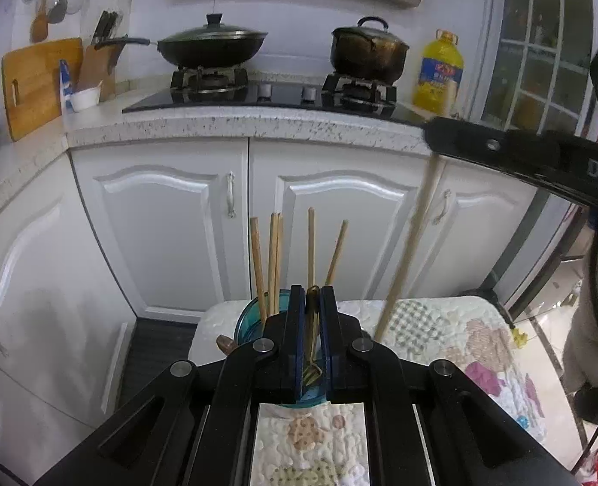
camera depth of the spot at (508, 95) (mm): 684
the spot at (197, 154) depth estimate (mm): 475
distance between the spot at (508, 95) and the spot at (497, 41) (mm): 276
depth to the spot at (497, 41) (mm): 630
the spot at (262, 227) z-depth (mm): 612
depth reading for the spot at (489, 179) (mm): 558
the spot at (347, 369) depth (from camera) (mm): 73
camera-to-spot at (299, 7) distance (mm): 673
